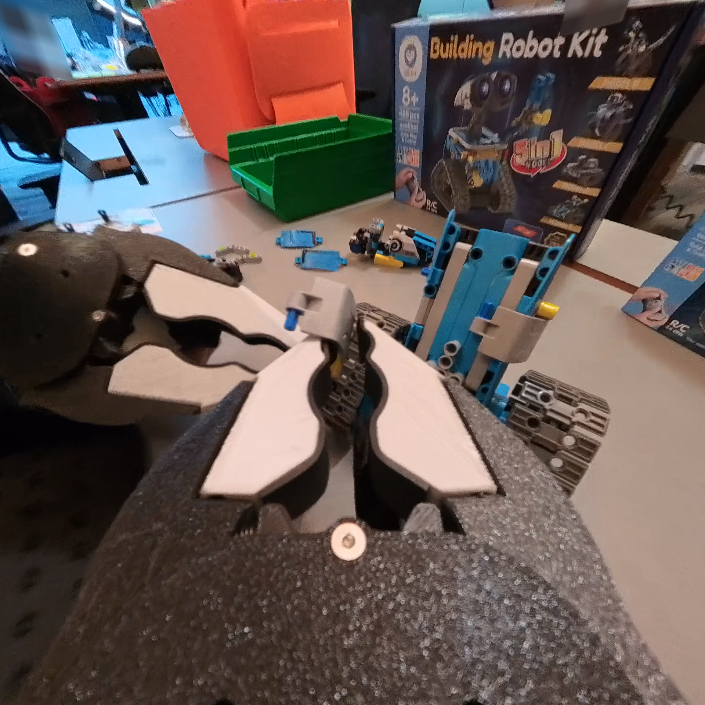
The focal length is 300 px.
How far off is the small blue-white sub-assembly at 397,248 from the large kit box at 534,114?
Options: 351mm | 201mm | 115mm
201mm
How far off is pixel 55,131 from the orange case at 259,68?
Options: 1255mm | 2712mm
2712mm
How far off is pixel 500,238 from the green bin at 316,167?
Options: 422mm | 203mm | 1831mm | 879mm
422mm
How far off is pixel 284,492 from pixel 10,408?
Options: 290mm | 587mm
290mm
